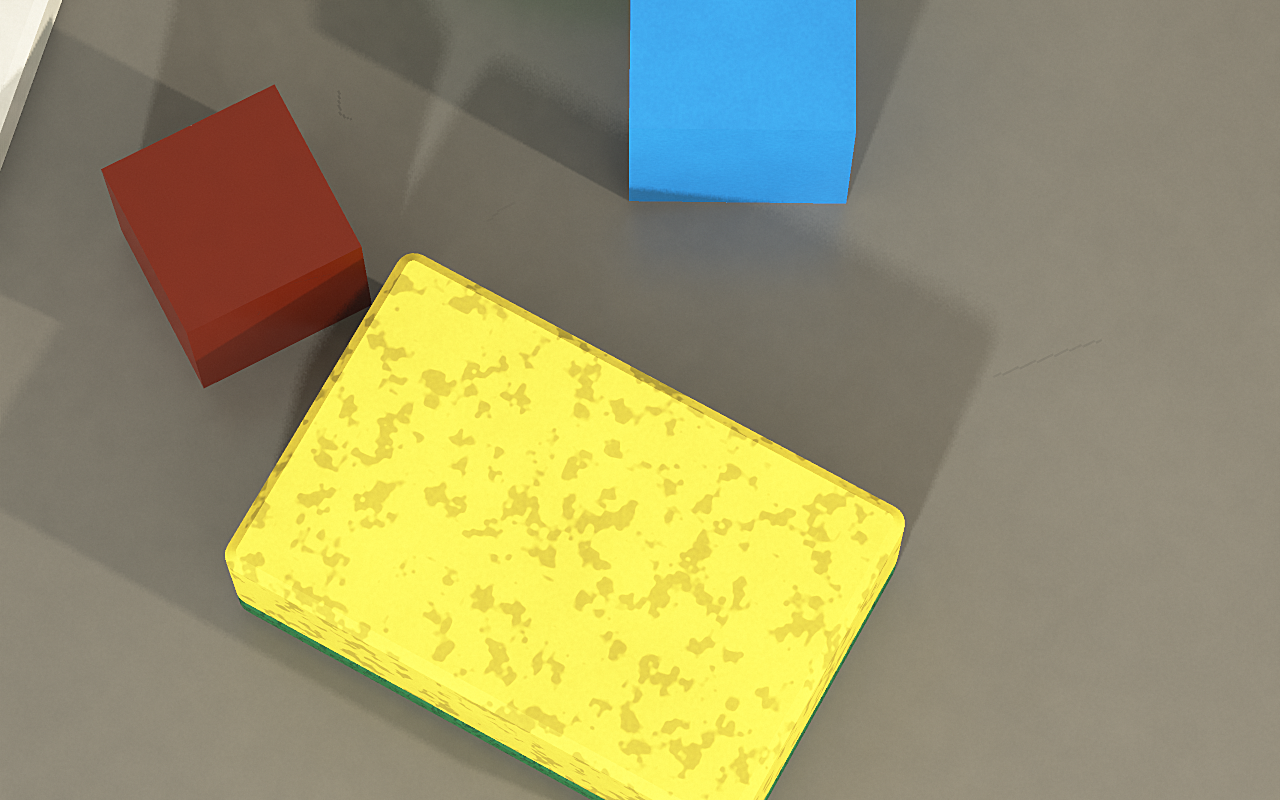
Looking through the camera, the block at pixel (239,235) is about 80.9cm away.
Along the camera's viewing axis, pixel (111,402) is 83.6cm out.
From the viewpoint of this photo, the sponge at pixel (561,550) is 79.5cm away.
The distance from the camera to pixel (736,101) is 81.0cm.
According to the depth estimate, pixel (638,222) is 84.6cm from the camera.
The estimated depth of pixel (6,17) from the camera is 84.2cm.
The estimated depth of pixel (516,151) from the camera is 85.0cm.
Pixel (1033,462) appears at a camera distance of 83.3cm.
